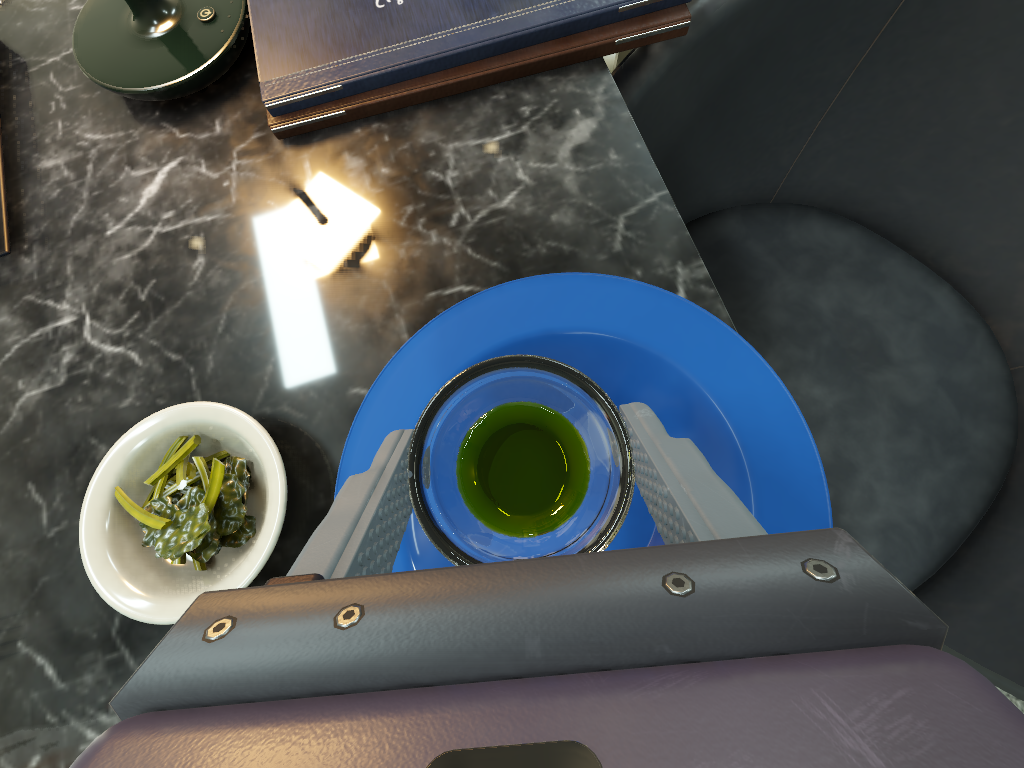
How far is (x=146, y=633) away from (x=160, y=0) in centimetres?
43.0

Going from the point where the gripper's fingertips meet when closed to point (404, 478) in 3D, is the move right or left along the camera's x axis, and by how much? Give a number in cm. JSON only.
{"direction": "left", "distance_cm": 3.8}

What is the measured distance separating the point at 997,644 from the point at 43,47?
983mm

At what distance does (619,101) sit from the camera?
309 millimetres

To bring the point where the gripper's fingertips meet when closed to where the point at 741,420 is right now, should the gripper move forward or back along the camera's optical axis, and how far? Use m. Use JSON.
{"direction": "forward", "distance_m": 0.046}

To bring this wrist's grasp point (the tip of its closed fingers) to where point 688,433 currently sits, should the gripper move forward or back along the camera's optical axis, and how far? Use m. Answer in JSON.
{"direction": "forward", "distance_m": 0.061}

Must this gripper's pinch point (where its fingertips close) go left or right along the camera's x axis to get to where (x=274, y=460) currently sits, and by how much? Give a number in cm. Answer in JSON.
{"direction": "left", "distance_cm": 13.0}

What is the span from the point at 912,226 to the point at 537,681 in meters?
0.75

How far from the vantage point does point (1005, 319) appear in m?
0.52

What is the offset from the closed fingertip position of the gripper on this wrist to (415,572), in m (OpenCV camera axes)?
(-0.019, 0.011, -0.089)

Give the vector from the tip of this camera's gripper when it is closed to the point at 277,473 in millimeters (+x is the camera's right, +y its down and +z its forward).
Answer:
(-127, 27, 69)

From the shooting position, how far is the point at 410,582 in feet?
0.24

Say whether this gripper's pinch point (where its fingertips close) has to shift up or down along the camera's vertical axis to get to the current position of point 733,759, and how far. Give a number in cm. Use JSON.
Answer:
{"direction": "down", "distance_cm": 1.7}

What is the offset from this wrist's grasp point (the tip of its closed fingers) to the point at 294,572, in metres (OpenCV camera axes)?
(-0.051, 0.021, -0.067)

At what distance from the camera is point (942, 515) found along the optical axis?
1.574 ft

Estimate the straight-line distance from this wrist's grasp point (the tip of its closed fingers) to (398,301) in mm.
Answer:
161

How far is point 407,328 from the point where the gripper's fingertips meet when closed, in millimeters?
146

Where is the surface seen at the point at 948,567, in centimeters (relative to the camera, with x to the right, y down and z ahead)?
(48.7, 20.5, 48.4)

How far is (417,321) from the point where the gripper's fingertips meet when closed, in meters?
0.15

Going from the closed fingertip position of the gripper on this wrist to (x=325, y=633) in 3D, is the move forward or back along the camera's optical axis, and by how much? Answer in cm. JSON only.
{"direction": "back", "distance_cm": 9.8}
